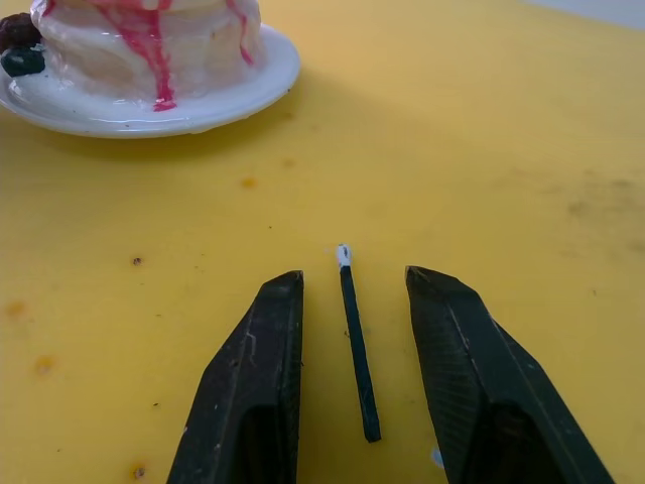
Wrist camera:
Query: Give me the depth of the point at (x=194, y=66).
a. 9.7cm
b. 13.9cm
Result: b.
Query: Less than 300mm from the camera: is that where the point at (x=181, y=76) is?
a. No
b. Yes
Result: b.
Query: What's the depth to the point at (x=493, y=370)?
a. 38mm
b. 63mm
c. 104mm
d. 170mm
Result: b.
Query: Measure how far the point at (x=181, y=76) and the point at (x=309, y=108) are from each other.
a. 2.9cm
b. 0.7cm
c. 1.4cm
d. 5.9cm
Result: d.
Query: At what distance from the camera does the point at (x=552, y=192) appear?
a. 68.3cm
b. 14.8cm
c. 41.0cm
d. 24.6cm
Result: b.
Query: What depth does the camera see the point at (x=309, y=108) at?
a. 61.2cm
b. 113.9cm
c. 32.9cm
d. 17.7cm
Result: d.
